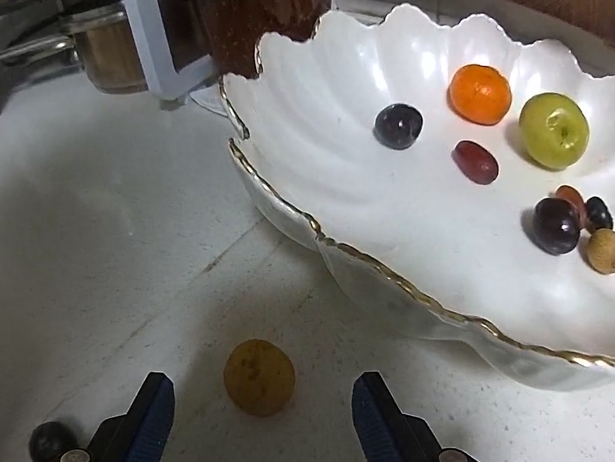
farther from camera (the white scalloped bowl vs the orange fruit at [479, 93])	The orange fruit
the tan round fruit at [258, 376] width across	3 centimetres
estimated depth of the tan round fruit at [258, 376]	13 centimetres
the green fruit at [553, 129] camera depth	18 centimetres
